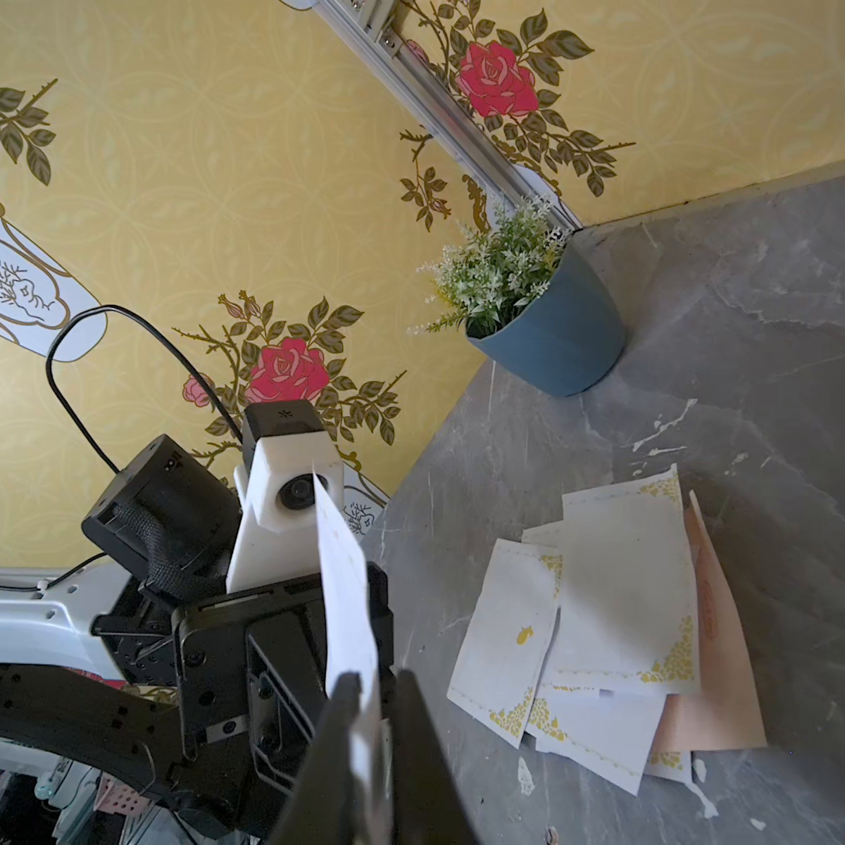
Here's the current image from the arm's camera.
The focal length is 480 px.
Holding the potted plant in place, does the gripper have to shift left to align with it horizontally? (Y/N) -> N.
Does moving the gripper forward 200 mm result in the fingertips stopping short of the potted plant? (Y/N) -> Y.
